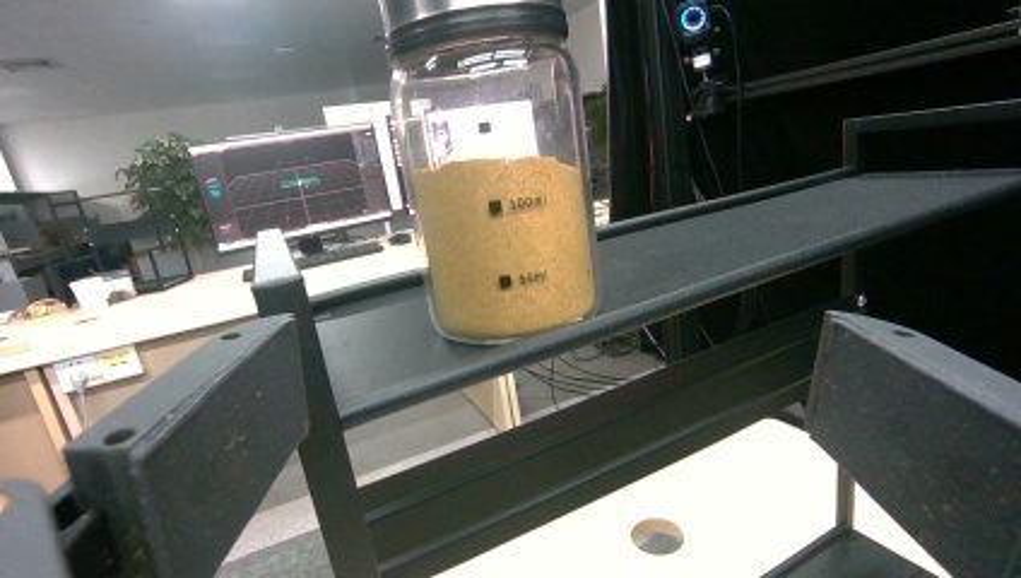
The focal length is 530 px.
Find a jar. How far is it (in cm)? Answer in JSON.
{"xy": [482, 87], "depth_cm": 13.5}
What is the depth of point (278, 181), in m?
1.880
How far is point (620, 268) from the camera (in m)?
0.212
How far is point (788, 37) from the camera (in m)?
1.145
